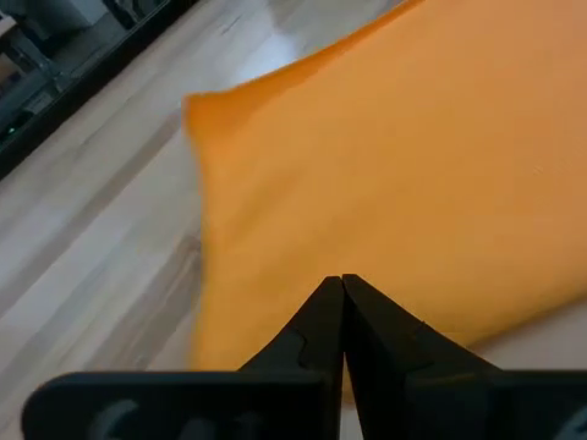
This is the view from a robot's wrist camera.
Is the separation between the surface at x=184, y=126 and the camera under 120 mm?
no
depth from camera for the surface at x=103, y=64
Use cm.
That's 43.4 cm.
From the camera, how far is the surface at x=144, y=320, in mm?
It's about 165 mm away.
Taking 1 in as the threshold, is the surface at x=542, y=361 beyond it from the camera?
yes
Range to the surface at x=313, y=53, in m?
Roughly 0.221 m from the viewpoint.
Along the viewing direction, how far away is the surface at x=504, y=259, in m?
0.098 m or so.
